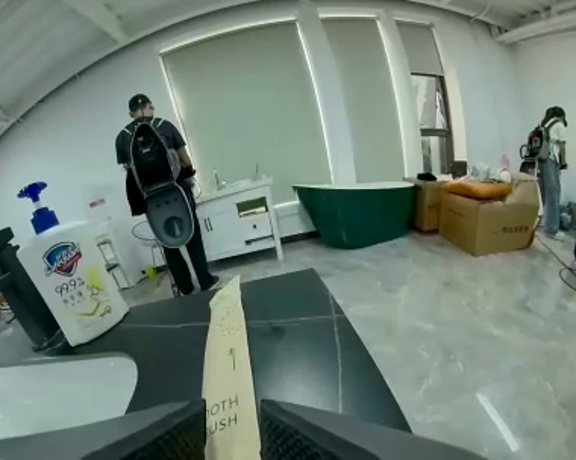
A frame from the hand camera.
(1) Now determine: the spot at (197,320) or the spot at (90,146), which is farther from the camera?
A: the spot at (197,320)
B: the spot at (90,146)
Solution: B: the spot at (90,146)
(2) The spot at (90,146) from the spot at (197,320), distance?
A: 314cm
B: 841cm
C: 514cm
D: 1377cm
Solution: A: 314cm
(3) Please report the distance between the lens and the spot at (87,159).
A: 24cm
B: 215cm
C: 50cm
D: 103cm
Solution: B: 215cm
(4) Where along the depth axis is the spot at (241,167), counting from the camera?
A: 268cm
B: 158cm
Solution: A: 268cm
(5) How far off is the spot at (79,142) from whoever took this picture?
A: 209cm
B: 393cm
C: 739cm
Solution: A: 209cm
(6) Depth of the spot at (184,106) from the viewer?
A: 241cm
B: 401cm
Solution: A: 241cm
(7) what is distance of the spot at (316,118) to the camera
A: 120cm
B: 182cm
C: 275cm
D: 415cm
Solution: C: 275cm
